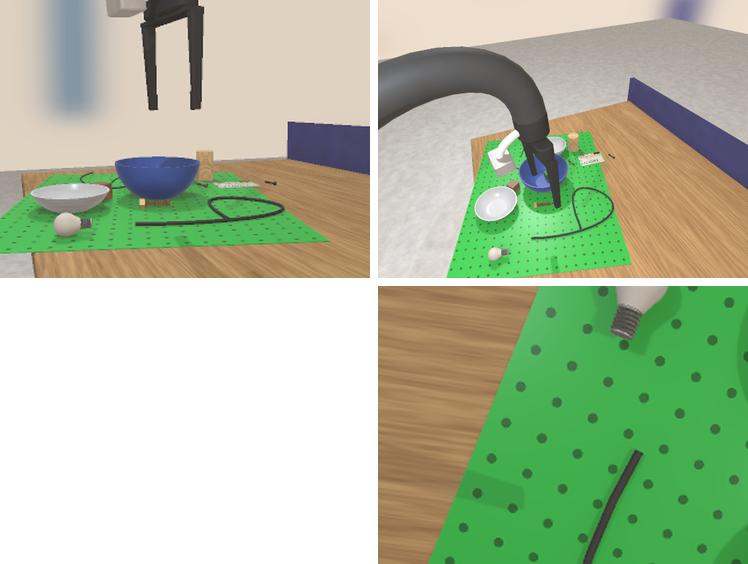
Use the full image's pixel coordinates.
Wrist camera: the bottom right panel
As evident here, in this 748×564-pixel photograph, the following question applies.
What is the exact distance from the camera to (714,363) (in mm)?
262

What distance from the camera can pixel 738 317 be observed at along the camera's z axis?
0.26 metres

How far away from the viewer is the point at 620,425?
0.880ft

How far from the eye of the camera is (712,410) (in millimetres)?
262

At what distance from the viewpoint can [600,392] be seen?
0.27 meters

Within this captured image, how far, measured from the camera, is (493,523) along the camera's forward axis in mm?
277

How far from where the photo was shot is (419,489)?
28.3 centimetres

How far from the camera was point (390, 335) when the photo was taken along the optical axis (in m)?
0.28

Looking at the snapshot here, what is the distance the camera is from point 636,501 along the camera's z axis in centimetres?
26.7
